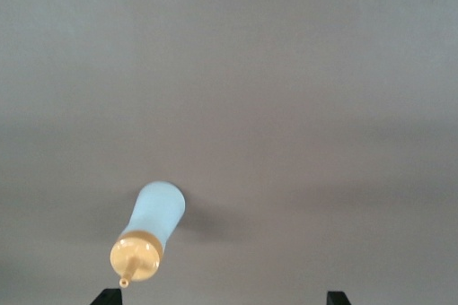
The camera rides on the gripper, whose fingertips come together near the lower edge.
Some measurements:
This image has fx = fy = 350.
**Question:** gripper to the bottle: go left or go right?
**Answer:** left

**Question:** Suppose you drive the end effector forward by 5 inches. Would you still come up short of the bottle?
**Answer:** Yes

